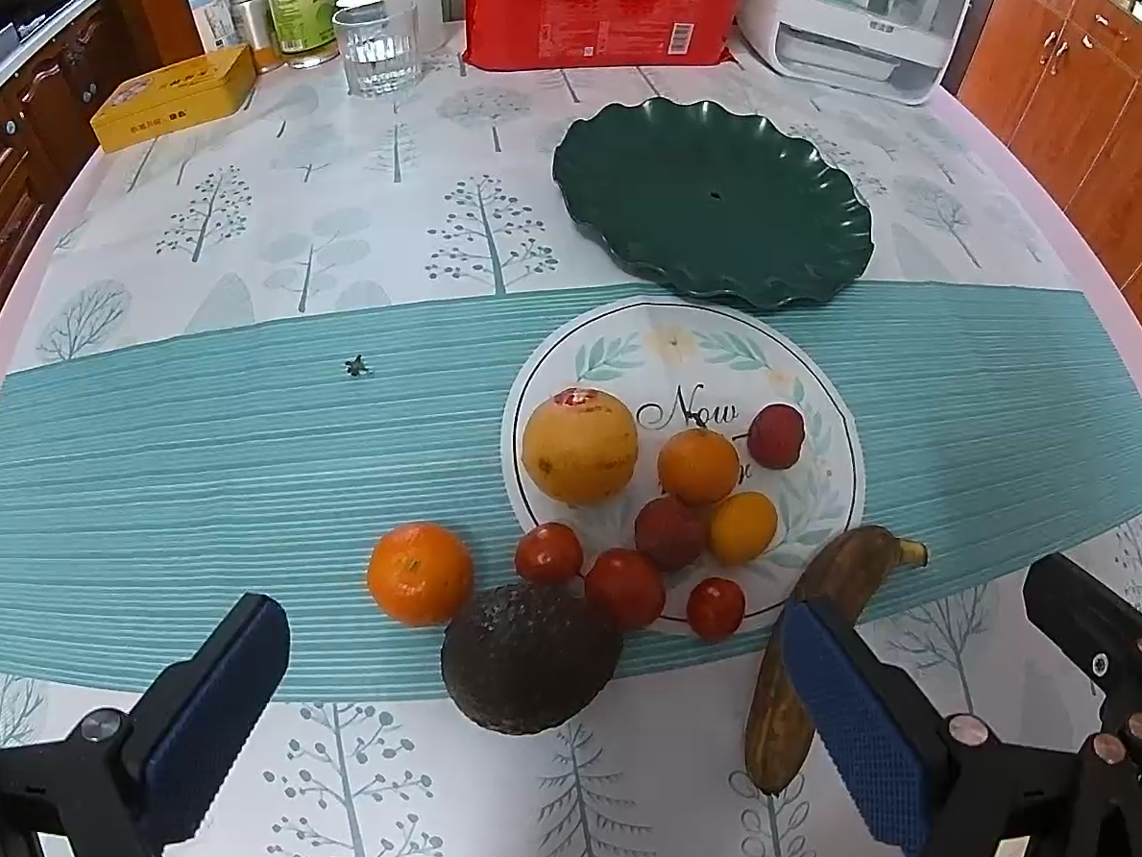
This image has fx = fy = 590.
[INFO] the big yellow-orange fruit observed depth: 9.9in
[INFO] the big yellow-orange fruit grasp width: 2.0in
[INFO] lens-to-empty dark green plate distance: 15.5in
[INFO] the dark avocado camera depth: 7.8in
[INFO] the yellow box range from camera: 18.3in
